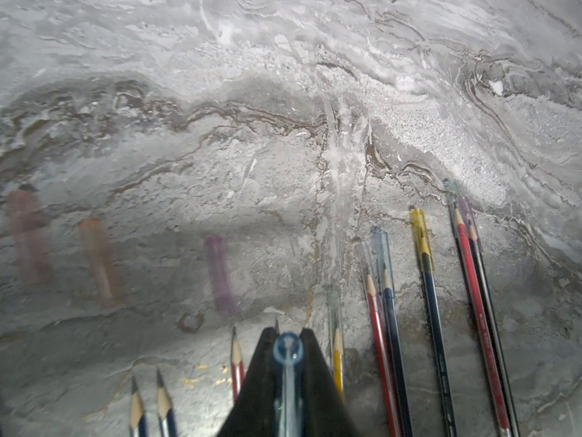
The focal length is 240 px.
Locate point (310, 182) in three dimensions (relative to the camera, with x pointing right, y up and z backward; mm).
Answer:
(14, 26, -182)

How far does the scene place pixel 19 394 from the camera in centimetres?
12.1

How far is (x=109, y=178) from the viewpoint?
144 millimetres

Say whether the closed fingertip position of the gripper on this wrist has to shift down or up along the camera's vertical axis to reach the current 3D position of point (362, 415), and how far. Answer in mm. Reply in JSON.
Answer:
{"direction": "down", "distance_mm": 77}

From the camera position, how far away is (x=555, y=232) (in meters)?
0.256

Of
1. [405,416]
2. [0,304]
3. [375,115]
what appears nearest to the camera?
[0,304]

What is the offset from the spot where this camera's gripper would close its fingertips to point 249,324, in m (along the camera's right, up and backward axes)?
(-0.026, -0.016, -0.058)

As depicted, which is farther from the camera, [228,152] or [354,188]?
[354,188]

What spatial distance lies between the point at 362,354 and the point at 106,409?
0.152 m

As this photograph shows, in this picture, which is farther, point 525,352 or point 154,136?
point 525,352

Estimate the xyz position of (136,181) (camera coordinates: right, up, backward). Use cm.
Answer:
(-9.4, 2.1, -14.8)

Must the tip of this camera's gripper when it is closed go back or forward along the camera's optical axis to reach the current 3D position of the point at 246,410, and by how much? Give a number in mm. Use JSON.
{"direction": "back", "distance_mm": 36}

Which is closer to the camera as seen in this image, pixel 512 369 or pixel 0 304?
pixel 0 304

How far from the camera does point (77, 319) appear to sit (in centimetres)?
13.1

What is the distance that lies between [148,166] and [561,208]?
0.399 meters

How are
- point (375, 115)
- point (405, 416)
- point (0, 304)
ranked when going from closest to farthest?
point (0, 304)
point (405, 416)
point (375, 115)

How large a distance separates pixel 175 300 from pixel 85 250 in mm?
55

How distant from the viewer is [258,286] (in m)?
0.160

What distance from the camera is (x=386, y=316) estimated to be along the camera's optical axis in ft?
0.594

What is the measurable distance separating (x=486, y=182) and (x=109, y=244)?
31.4cm

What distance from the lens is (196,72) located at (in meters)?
0.168

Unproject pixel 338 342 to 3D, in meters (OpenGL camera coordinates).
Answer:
(0.032, -0.079, -0.171)

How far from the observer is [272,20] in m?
0.193

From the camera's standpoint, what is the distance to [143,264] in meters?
0.143

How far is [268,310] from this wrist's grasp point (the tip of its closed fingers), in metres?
0.065

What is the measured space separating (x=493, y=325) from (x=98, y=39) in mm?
351

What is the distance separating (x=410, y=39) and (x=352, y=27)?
0.217 ft
